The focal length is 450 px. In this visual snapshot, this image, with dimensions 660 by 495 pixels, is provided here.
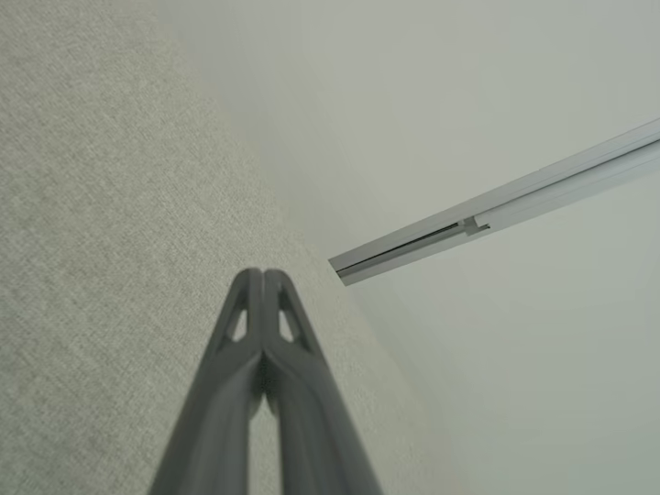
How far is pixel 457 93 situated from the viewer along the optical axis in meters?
0.65

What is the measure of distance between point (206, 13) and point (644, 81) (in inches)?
23.39

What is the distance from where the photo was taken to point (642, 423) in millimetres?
875

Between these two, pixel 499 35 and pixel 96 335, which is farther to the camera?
pixel 499 35

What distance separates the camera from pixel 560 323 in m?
0.80

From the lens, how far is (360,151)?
2.280ft

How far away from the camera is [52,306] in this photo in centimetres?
15.4

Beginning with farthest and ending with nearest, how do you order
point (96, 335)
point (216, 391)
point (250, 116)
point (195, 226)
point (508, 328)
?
point (508, 328)
point (250, 116)
point (195, 226)
point (96, 335)
point (216, 391)

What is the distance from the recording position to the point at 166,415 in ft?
0.59

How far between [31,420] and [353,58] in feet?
2.00

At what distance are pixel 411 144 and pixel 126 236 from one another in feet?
1.80

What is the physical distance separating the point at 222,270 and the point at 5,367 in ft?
0.44

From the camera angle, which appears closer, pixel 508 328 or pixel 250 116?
pixel 250 116

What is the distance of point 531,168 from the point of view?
68.5 cm

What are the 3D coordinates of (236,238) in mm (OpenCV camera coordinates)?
(-60, -6, 288)

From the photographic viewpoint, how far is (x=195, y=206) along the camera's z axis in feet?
0.86

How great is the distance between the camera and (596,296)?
0.77m

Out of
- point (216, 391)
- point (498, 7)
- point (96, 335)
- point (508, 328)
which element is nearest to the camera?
point (216, 391)

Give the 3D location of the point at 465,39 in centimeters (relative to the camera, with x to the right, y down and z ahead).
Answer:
(17.7, -27.4, 61.4)

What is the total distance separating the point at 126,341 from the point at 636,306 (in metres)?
0.83

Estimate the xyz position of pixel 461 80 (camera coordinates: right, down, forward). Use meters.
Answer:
(0.178, -0.229, 0.638)

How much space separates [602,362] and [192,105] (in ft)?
2.69

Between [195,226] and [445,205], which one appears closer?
[195,226]
